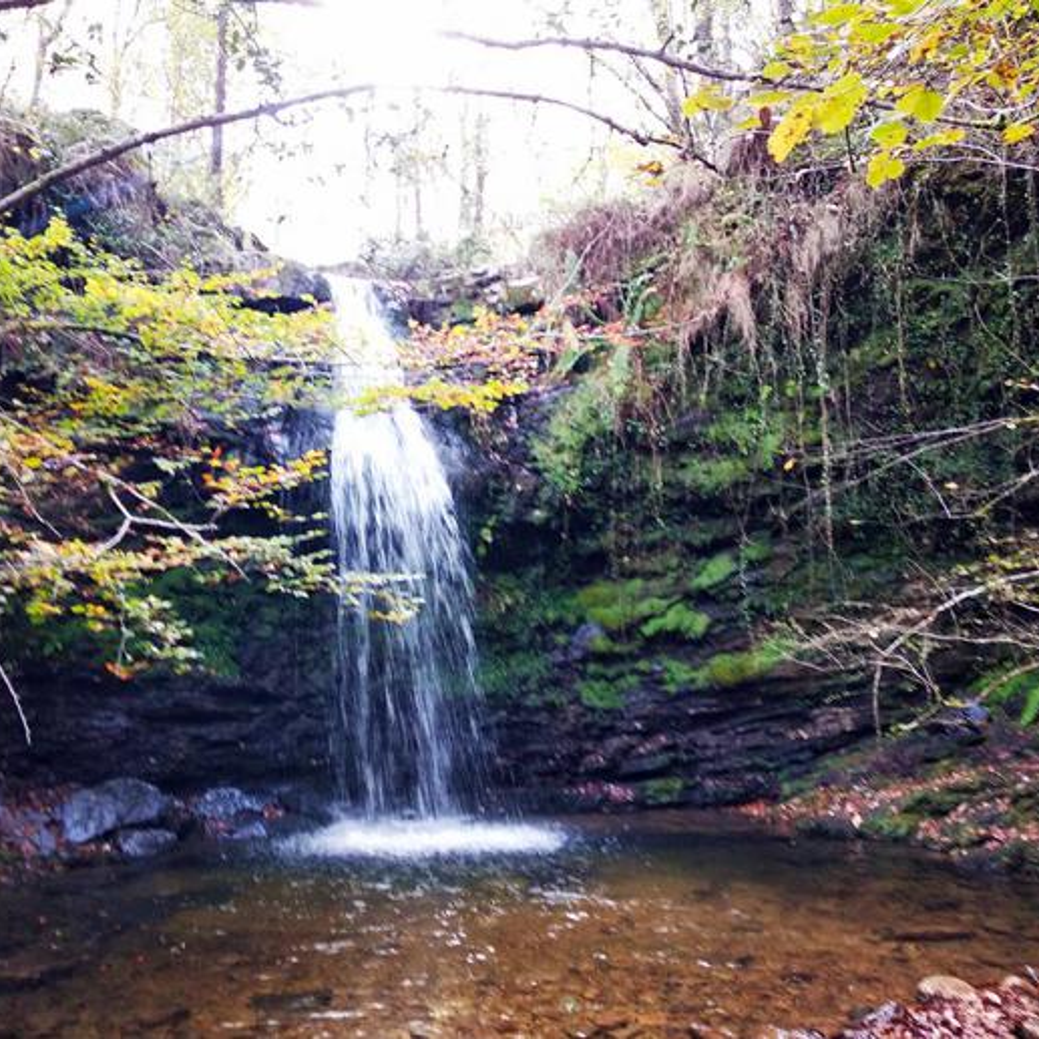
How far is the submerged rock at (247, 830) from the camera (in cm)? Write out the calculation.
Endpoints: (226, 830), (269, 830)
Real span ≈ 37.0 cm
Apparent span = 269 − 226 = 43 px
Focal length ≈ 850 px
Depth = focal length × real span / apparent span = 850 × 37.0 / 43 = 731.4 cm
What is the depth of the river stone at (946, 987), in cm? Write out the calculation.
Endpoints: (916, 987), (975, 989)
Real span ≈ 23.5 cm
Apparent span = √((975 − 916)² + (989 − 987)²) = 59 px
Depth = focal length × real span / apparent span = 850 × 23.5 / 59 = 338.6 cm
